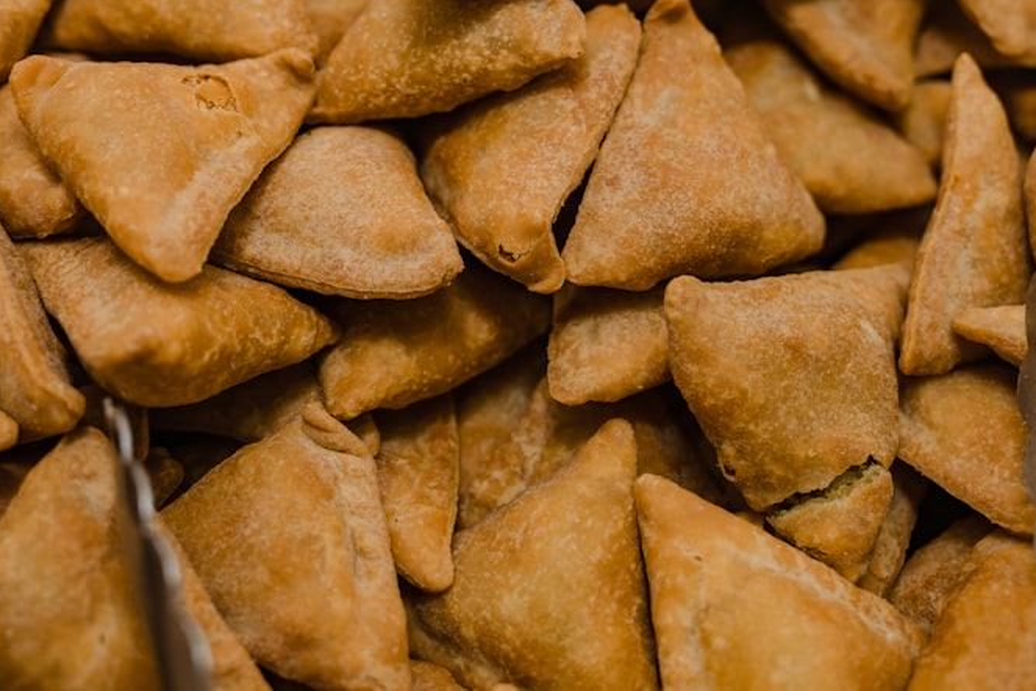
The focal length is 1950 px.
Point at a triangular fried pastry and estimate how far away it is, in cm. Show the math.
Pixel: (968, 229)
Endpoints: (943, 369), (974, 63)
Apparent span = sqrt((974 - 943)^2 + (369 - 63)^2) = 308 px
Real span: about 8.0 cm
Distance = focal length * real span / apparent span = 1950 * 8.0 / 308 = 50.6 cm
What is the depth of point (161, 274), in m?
0.455
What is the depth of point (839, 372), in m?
0.482
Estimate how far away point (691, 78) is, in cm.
51.3
